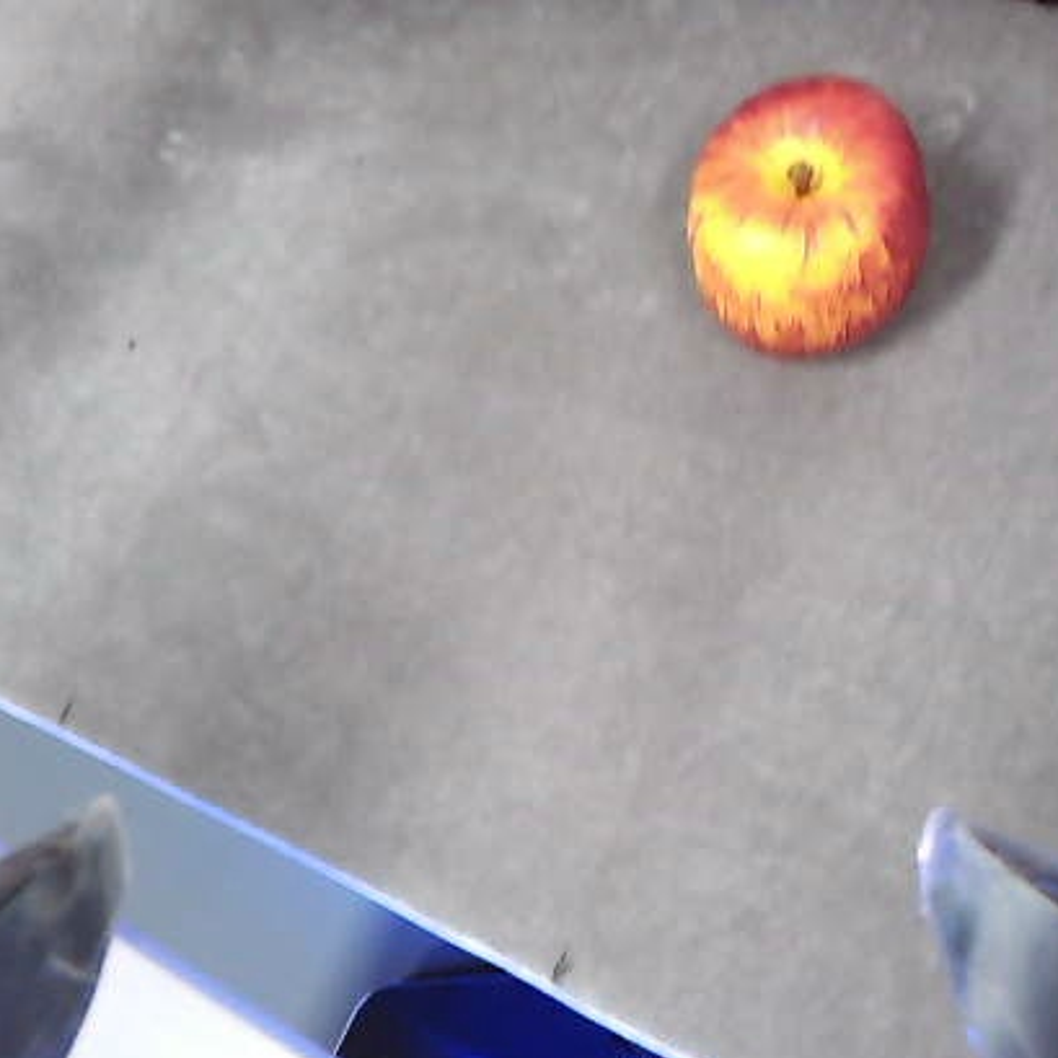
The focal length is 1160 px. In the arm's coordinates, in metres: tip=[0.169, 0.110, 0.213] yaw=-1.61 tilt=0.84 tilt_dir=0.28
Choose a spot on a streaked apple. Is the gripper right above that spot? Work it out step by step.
Streaked apple: pixel (810, 213)
Going straight down, the gripper lands at: (782, 1013)
Gap right in the image ≈ 0.034 m
Gap up in the image ≈ 0.200 m
Image right, in the arm's axes = (cos(yaw), sin(yaw)) = (cos(-1.61), sin(-1.61)) = (-0.039, -0.999)
Image up, in the arm's axes = (-sin(yaw), cos(yaw)) = (0.999, -0.039)
Move = gap right * image right + gap up * image up = 0.034 * (-0.039, -0.999) + 0.200 * (0.999, -0.039) = (0.198, -0.042) m
New position = tip + move = (0.169, 0.110) + (0.198, -0.042) = (0.367, 0.068) m
Length of the move = sqrt(0.198^2 + (-0.042)^2) = 0.202 m
Lined up (within 0.02 m)? 0.202 >= 0.02, so no
